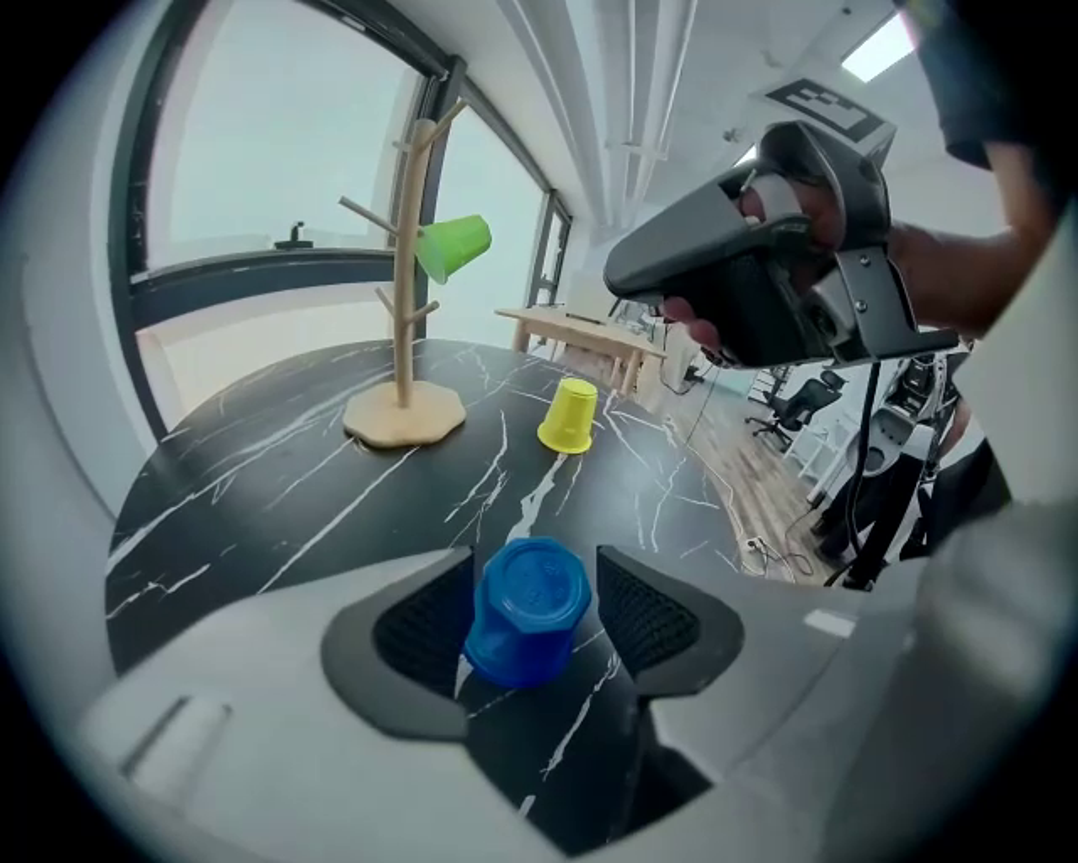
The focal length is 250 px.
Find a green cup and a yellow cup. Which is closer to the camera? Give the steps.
Green cup: pixel (450, 243), depth ≈ 23.2 cm
Yellow cup: pixel (566, 427), depth ≈ 30.8 cm
Depths: 23.2 < 30.8
Answer: green cup
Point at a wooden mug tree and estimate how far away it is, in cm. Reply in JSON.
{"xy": [406, 412], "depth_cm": 30.0}
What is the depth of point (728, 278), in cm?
9.6
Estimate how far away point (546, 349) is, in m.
3.08
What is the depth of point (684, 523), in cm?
24.3
